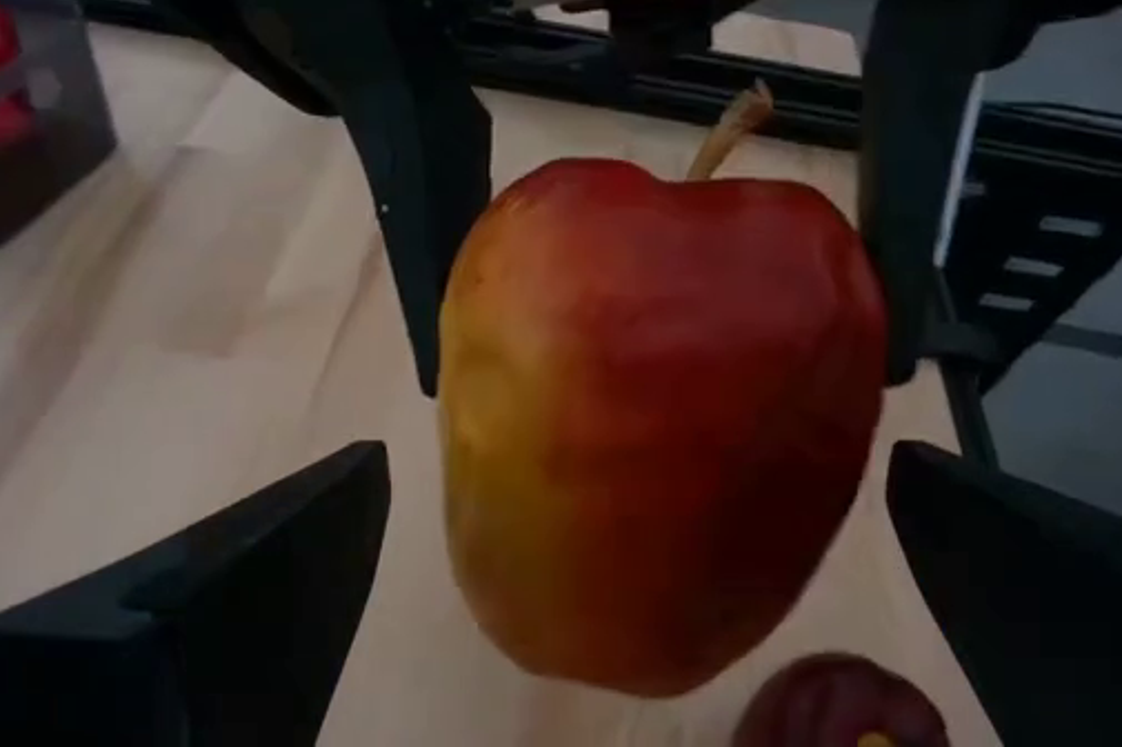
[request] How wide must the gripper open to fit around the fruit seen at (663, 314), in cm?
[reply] about 6.5 cm
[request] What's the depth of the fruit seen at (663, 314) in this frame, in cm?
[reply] about 9.4 cm
